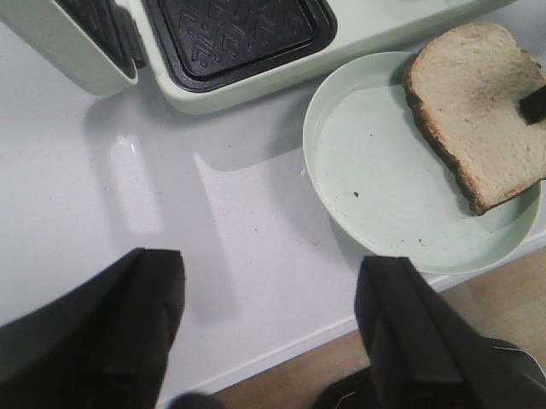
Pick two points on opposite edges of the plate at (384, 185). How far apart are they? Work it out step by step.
Actual size: about 18.8 cm
Edge pixels: (321, 84), (497, 263)
Size in the image = sqrt((497 - 321)^2 + (263 - 84)^2) = 251 px
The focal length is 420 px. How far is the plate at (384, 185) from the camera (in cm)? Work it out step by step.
Distance from the camera = focal length * actual size / size in the image = 420 * 18.8 / 251 = 31.5 cm
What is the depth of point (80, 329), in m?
0.074
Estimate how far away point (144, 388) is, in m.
0.078
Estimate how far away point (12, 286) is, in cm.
32.4
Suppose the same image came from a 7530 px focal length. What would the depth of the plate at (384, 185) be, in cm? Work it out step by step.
Distance from the camera = focal length * actual size / size in the image = 7530 * 18.8 / 251 = 564.0 cm
